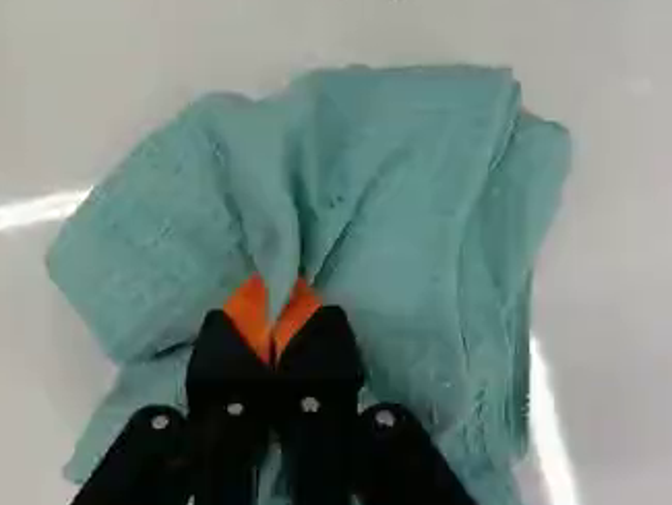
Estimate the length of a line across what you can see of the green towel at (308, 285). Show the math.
Real size: about 20.5 cm
Opposite edges: (48, 257), (525, 309)
Apparent size = sqrt((525 - 48)^2 + (309 - 257)^2) = 480 px
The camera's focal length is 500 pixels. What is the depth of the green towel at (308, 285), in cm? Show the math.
Distance = focal length * real size / apparent size = 500 * 20.5 / 480 = 21.4 cm
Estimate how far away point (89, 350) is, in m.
0.219
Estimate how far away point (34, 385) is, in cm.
21.7
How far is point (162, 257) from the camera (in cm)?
21.0
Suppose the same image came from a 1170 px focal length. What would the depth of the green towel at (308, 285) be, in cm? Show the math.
Distance = focal length * real size / apparent size = 1170 * 20.5 / 480 = 50.0 cm
